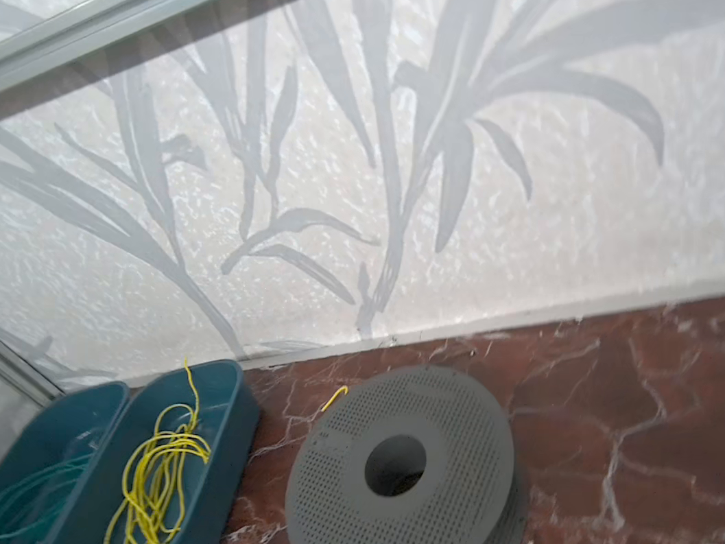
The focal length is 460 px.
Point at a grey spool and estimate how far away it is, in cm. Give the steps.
Position in the image: (405, 508)
Opposite edges: (288, 528), (514, 475)
Apparent size = sqrt((514 - 288)^2 + (528 - 475)^2) = 232 px
Actual size ≈ 18.9 cm
Distance from the camera = focal length * actual size / apparent size = 460 * 18.9 / 232 = 37.5 cm
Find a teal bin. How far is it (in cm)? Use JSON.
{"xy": [226, 425], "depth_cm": 49.4}
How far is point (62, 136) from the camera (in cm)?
49.3
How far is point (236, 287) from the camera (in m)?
0.614
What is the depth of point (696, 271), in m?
0.518
